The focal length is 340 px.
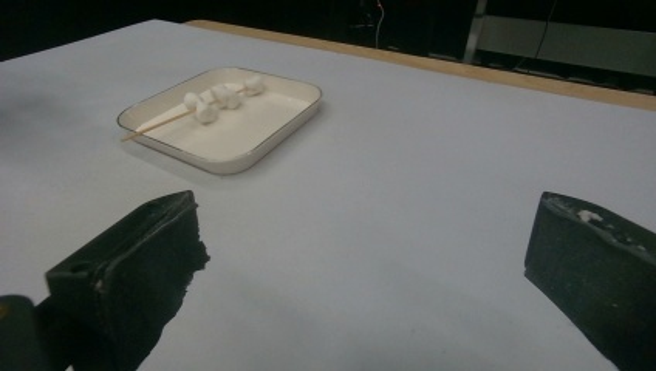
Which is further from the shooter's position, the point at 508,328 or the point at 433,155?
the point at 433,155

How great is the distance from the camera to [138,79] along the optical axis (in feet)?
1.352

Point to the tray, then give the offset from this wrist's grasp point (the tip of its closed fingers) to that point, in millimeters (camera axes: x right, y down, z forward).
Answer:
(231, 164), offset (-81, -22, 139)

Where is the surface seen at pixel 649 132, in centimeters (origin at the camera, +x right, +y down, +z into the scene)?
(28.5, -4.7, 29.6)

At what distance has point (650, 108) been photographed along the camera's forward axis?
0.363m

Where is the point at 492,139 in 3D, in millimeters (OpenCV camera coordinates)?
(144, -40, 293)

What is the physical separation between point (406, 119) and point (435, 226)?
0.138 meters

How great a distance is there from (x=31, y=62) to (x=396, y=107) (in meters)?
0.503

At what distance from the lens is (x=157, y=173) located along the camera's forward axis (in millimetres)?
266

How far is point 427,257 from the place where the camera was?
0.199 metres

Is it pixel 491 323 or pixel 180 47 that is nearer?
pixel 491 323

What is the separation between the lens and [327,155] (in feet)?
0.922

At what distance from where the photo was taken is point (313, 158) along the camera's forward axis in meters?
0.278

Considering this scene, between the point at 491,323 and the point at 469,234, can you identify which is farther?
the point at 469,234

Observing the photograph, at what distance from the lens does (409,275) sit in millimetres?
190

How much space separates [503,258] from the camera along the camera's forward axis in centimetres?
19.7

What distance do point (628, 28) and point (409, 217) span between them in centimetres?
169.2

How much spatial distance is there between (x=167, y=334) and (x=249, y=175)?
0.420ft
